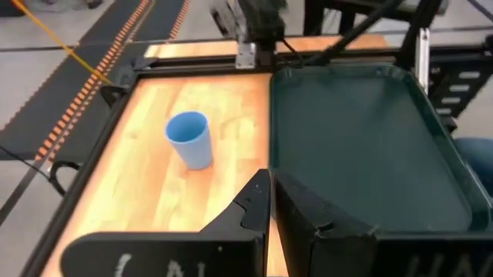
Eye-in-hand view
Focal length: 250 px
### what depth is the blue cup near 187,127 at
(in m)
about 0.47 m

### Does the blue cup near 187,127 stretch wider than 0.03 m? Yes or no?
yes

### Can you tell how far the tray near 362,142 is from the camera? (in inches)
about 20 in

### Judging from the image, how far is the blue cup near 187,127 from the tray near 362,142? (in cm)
about 35 cm

